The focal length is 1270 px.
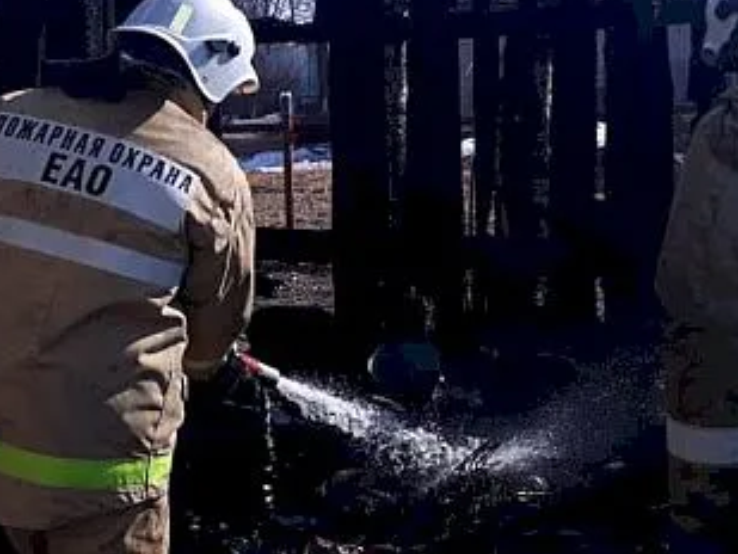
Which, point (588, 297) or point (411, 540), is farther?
point (588, 297)

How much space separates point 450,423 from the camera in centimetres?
583

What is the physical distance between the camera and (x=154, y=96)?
310 centimetres

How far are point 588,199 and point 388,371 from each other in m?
1.41

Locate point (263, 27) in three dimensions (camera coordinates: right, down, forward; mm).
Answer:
(-539, -1278, 6477)

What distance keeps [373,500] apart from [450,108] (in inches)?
90.3

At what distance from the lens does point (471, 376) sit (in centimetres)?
625

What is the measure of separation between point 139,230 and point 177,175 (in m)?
0.17

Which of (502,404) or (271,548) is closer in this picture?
(271,548)

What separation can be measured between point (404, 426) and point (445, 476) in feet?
2.25

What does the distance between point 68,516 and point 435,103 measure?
150 inches

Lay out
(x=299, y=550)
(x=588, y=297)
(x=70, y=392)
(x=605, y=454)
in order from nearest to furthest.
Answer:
(x=70, y=392) → (x=299, y=550) → (x=605, y=454) → (x=588, y=297)

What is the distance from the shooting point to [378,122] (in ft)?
20.6

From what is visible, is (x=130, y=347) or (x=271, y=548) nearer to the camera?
(x=130, y=347)

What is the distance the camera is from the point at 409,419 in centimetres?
578

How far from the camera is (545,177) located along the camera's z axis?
6.59 m

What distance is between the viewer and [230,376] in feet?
15.1

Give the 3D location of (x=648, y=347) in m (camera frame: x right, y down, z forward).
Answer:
(1.37, 0.35, 6.36)

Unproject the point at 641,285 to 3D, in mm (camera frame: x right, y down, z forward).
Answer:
(1369, 42, 6514)

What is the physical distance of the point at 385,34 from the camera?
6.23 meters

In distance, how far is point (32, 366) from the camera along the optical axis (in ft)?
9.30

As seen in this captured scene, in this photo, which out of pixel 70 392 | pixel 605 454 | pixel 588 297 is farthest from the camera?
pixel 588 297

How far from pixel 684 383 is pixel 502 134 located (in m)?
4.13
